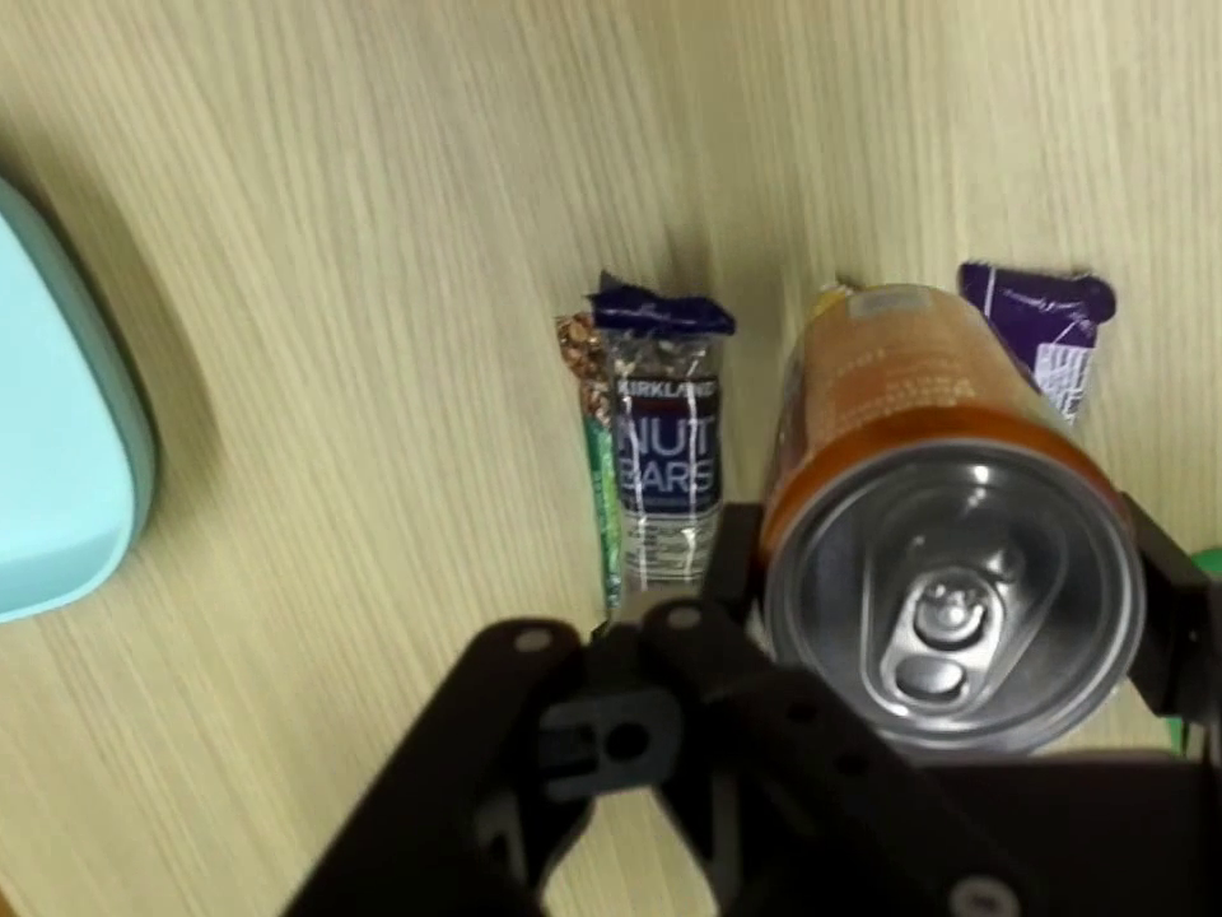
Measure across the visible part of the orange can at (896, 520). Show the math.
True size ≈ 5.2 cm
Endpoints: (765, 520), (1127, 520)
Apparent size = 1127 − 765 = 362 px
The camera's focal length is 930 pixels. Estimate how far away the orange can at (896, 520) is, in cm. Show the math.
Depth = focal length × true size / apparent size = 930 × 5.2 / 362 = 13.4 cm
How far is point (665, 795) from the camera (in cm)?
12.2
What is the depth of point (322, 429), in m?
0.348
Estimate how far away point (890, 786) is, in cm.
8.4
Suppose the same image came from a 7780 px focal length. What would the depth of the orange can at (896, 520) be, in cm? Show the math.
Depth = focal length × true size / apparent size = 7780 × 5.2 / 362 = 111.8 cm
